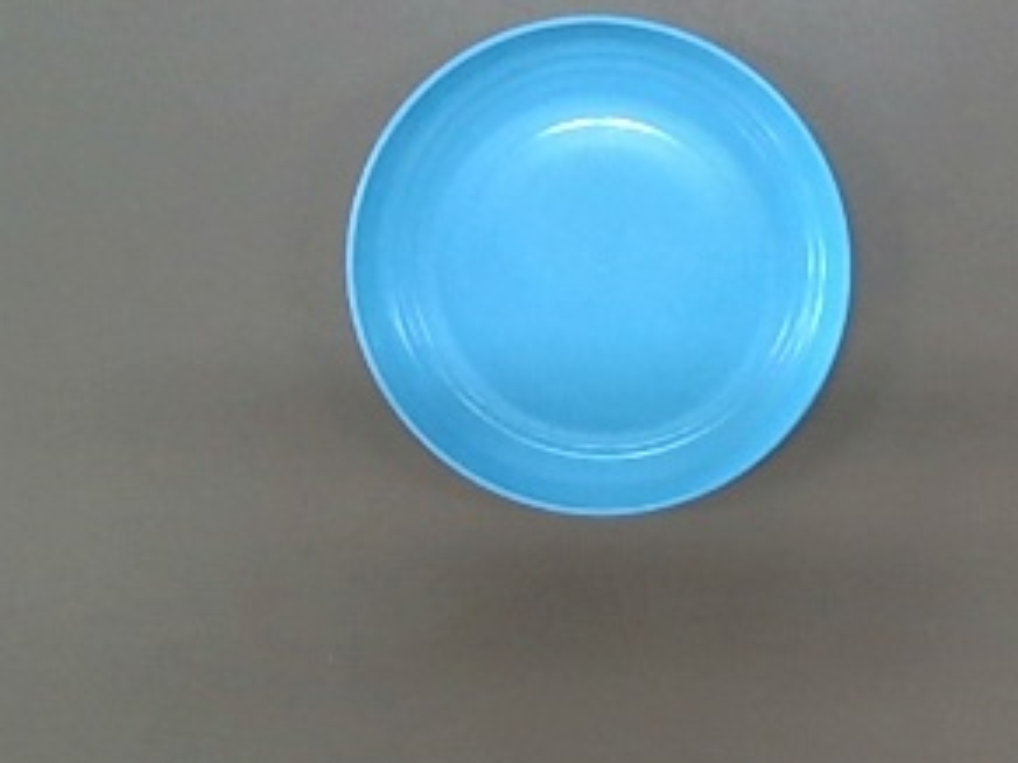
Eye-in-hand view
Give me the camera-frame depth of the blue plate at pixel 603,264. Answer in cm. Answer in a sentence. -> The range from the camera to the blue plate at pixel 603,264 is 54.9 cm.
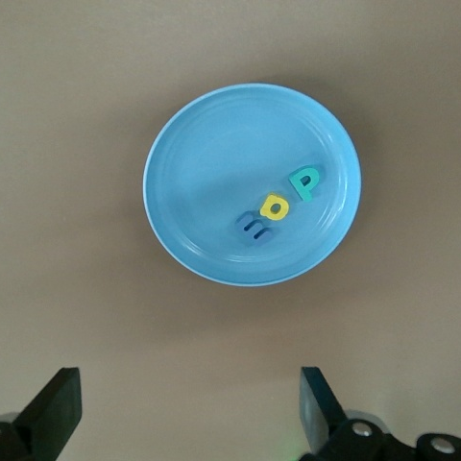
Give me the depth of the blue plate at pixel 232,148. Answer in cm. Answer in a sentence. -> The range from the camera to the blue plate at pixel 232,148 is 33.8 cm.
